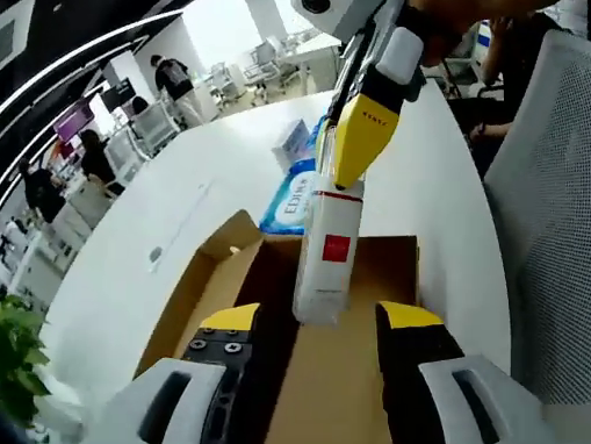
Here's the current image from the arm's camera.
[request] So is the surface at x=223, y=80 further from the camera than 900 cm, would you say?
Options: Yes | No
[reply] No
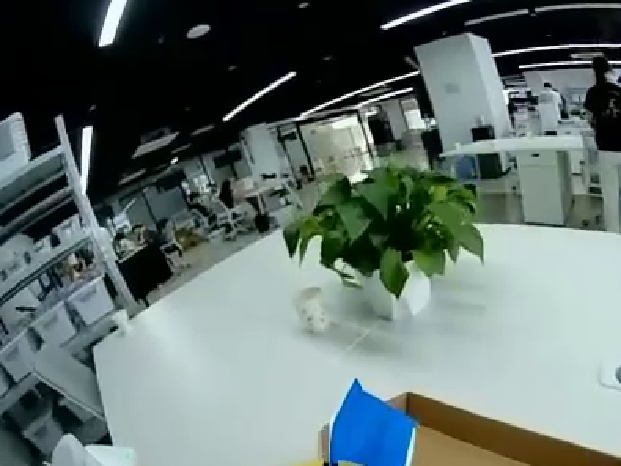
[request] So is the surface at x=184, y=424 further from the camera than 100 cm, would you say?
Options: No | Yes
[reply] No
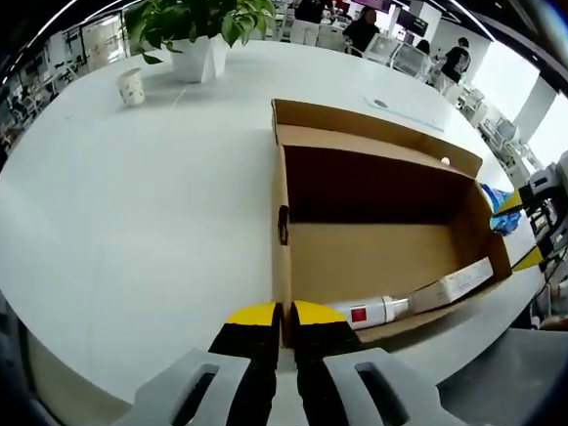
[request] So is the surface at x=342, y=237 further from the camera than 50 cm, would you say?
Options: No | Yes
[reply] No
